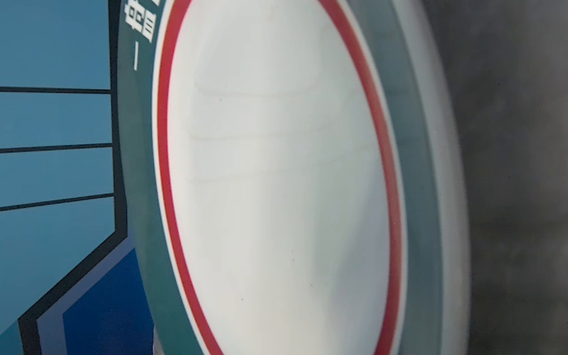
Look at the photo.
[request] What depth does the camera see the teal-rimmed white round plate seen at 275,166 at? It may not be in the frame, in which case answer 'can't see it'.
[reply] About 4.9 inches.
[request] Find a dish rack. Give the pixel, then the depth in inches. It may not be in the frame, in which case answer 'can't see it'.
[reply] can't see it
